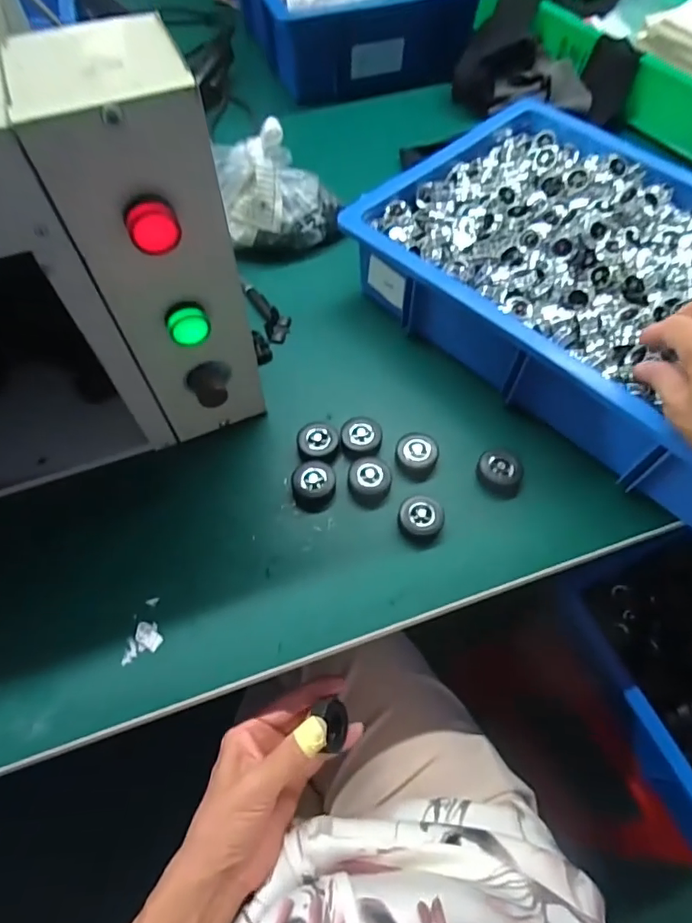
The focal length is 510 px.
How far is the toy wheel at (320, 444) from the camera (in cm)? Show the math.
Edges: (296, 442), (338, 442)
Actual span: about 3.8 cm
Apparent span = 338 - 296 = 42 px
Depth = focal length * actual span / apparent span = 510 * 3.8 / 42 = 46.1 cm
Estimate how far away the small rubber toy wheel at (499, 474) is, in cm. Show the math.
Edges: (501, 450), (501, 498)
Actual span: about 4.2 cm
Apparent span = 498 - 450 = 48 px
Depth = focal length * actual span / apparent span = 510 * 4.2 / 48 = 44.6 cm
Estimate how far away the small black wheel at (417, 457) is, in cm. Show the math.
Edges: (417, 433), (417, 481)
Actual span: about 4.3 cm
Apparent span = 481 - 433 = 48 px
Depth = focal length * actual span / apparent span = 510 * 4.3 / 48 = 45.7 cm
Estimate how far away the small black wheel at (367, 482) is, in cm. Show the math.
Edges: (369, 457), (369, 507)
Actual span: about 4.3 cm
Apparent span = 507 - 457 = 50 px
Depth = focal length * actual span / apparent span = 510 * 4.3 / 50 = 43.9 cm
